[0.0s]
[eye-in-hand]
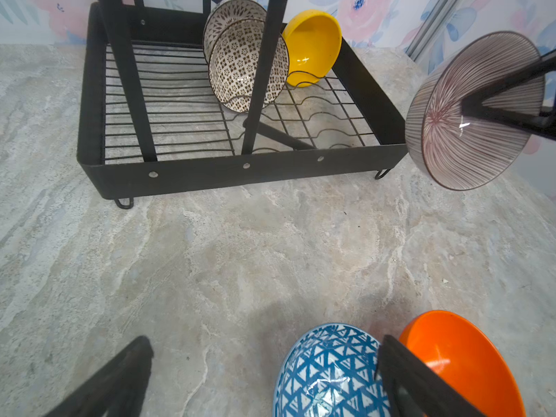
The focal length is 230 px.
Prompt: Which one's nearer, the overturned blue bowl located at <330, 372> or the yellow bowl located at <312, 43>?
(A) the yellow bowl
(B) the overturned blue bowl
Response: B

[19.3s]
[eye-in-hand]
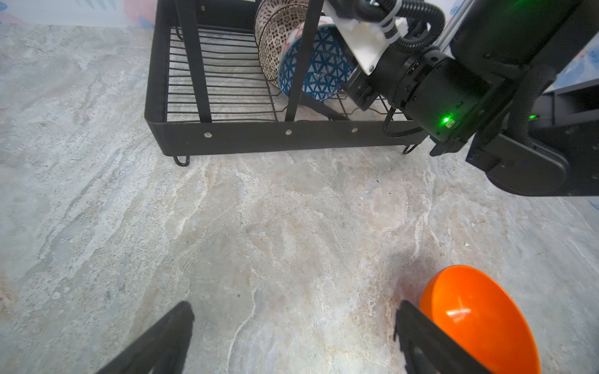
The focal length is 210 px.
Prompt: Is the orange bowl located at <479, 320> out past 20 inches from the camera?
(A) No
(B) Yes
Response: A

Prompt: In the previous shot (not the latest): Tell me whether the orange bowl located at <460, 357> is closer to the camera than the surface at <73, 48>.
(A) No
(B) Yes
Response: B

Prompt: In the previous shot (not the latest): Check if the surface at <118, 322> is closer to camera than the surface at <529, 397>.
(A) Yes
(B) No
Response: A

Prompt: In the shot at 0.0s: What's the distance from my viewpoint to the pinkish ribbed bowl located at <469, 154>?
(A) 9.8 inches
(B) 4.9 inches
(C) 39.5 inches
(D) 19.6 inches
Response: A

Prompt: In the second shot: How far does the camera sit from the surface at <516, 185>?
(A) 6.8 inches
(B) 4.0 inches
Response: A

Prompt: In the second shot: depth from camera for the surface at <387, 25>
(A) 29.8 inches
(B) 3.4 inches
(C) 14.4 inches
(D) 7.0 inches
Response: D

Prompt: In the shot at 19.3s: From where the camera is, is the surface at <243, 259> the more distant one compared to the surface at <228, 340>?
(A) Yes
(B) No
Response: A

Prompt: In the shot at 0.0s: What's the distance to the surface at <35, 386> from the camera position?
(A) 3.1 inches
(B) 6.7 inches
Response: B

